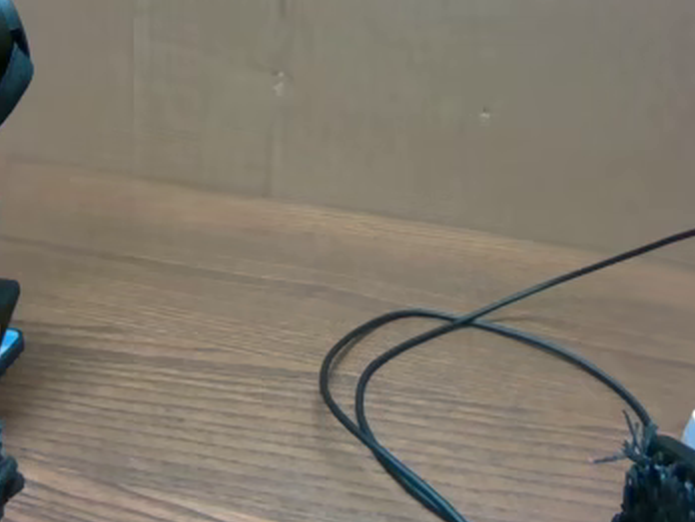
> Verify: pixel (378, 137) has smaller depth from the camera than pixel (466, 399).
no
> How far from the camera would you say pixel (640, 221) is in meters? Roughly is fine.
~0.60 m
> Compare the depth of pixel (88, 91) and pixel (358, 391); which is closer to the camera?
pixel (358, 391)
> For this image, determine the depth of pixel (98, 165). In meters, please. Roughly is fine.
~0.65 m
